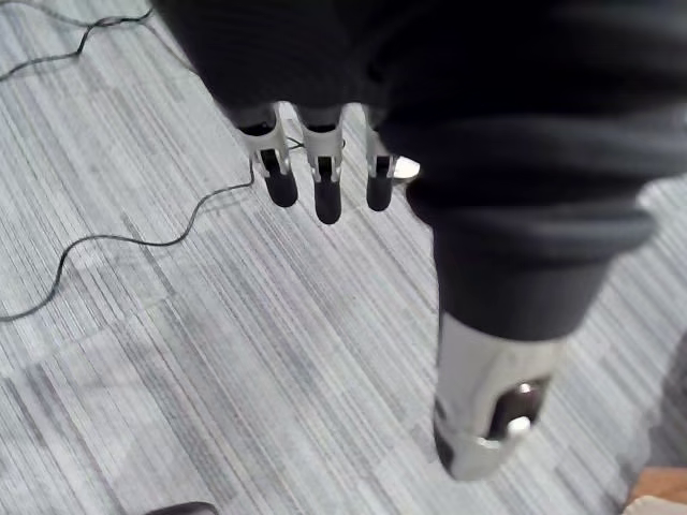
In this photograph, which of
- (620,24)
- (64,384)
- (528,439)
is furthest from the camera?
(528,439)

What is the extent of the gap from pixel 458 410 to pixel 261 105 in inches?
3.36

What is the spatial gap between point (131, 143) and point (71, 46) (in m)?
0.325

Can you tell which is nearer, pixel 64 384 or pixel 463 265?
pixel 463 265

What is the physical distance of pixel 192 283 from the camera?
60.0 centimetres

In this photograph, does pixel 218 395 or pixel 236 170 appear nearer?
pixel 218 395

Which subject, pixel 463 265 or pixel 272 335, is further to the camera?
pixel 272 335

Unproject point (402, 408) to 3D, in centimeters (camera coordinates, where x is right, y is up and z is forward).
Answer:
(9.1, -26.3, 60.6)

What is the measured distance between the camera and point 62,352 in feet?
1.639

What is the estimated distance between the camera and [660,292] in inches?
38.09

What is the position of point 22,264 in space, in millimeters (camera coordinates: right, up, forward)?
(-546, 4, 533)

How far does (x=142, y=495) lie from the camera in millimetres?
453

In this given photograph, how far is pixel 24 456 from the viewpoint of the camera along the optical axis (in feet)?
1.420

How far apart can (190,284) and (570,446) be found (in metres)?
0.821

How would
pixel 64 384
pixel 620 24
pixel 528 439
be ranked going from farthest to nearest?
pixel 528 439, pixel 64 384, pixel 620 24

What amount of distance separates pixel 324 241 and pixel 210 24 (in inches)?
25.61

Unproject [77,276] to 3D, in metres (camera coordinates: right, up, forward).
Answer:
(-0.466, -0.016, 0.550)

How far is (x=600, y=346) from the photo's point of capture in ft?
2.656

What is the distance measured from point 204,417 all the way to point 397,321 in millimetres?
389

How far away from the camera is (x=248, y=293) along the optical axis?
0.623 metres

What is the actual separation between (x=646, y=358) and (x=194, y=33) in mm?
1133

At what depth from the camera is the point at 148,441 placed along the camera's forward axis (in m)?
0.483

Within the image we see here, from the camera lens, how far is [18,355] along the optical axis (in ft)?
1.578
